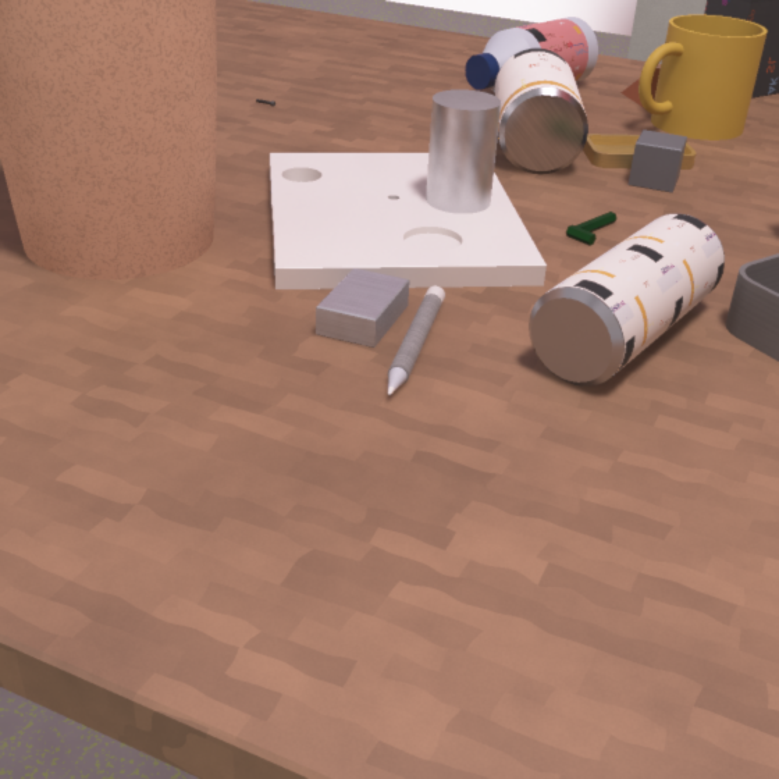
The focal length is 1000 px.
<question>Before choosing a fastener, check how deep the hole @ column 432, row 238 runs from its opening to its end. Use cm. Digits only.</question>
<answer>0.5</answer>
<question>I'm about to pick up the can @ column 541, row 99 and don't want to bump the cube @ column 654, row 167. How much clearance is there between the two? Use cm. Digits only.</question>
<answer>3.6</answer>
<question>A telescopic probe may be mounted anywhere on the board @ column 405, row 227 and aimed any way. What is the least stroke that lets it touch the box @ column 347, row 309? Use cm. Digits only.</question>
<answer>0.8</answer>
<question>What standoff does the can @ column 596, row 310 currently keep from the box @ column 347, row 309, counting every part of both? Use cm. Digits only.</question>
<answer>7.7</answer>
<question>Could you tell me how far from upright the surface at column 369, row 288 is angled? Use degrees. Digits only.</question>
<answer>90</answer>
